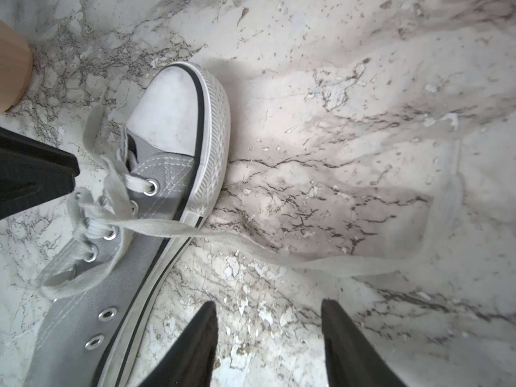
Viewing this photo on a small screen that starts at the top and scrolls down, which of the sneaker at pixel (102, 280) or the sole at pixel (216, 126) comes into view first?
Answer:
the sole
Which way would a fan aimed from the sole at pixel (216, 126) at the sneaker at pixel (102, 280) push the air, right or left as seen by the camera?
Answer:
left
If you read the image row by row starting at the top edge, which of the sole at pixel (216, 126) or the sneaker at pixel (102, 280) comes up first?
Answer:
the sole
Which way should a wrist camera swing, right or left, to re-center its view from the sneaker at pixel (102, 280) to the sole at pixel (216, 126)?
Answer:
right
